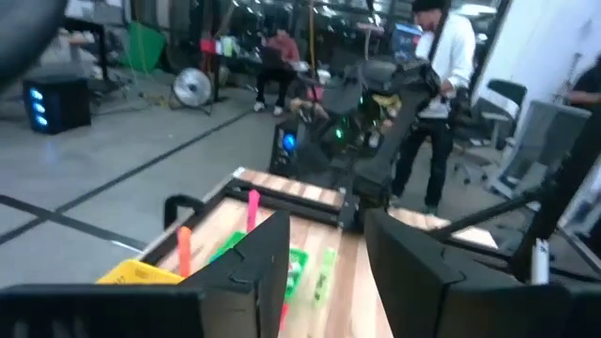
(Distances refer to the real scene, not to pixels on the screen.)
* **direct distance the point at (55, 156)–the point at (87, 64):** 1.88 m.
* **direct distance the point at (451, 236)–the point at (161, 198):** 2.03 m.
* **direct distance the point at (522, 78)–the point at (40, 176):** 5.27 m.
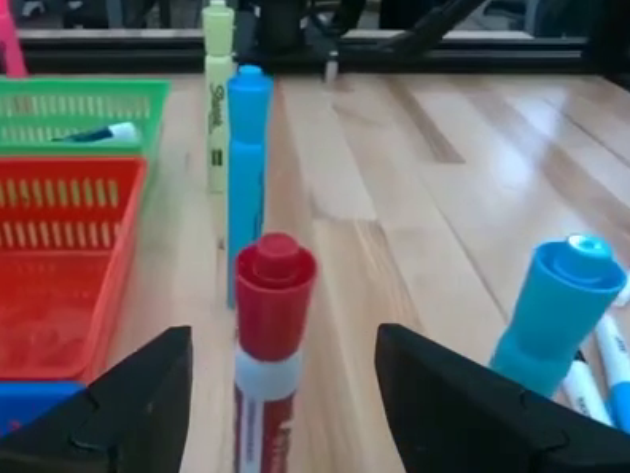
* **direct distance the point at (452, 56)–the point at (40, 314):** 0.52 m.
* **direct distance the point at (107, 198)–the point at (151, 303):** 0.06 m.
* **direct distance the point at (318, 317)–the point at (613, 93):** 0.48 m.
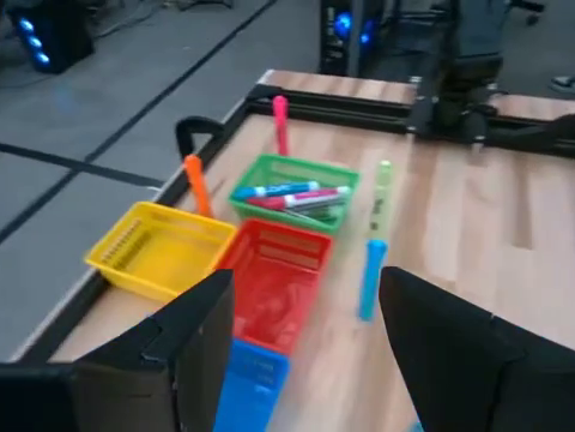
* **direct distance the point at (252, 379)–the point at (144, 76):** 2.99 m.
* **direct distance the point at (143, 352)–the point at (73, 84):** 3.42 m.
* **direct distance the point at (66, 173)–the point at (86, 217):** 0.44 m.
